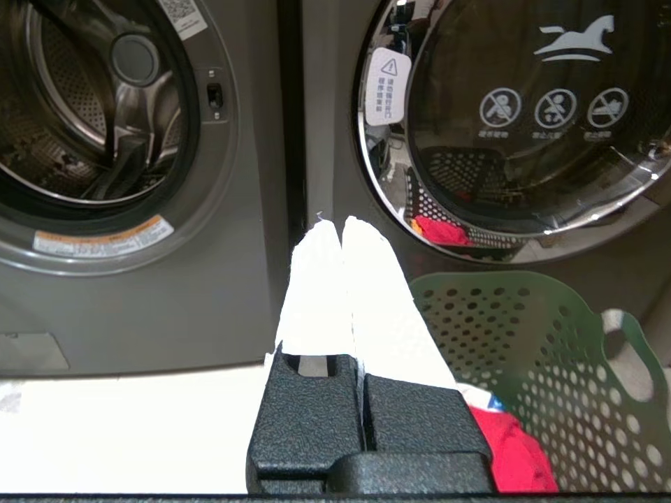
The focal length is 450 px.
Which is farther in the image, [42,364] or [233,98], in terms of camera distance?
[42,364]

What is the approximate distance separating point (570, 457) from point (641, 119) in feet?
1.620

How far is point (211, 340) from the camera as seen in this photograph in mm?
878

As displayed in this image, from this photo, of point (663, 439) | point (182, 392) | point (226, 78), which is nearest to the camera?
point (663, 439)

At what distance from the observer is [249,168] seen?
0.675 meters

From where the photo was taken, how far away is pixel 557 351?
2.413 ft

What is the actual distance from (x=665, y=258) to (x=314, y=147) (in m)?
0.642

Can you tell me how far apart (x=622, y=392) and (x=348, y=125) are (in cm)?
49.4

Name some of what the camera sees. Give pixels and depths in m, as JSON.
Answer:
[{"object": "clothes", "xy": [511, 454], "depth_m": 0.692}]

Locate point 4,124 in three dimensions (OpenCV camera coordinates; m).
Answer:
(-0.672, -0.258, 0.862)

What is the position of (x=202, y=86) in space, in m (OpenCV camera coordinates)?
(-0.192, -0.236, 0.633)

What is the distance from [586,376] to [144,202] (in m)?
0.720

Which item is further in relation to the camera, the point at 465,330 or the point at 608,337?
the point at 465,330

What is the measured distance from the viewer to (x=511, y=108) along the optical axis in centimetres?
62.6

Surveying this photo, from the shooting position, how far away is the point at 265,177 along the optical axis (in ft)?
2.276

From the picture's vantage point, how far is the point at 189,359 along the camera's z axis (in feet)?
2.955

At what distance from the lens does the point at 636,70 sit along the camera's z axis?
613mm

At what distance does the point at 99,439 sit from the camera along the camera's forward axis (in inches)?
31.66
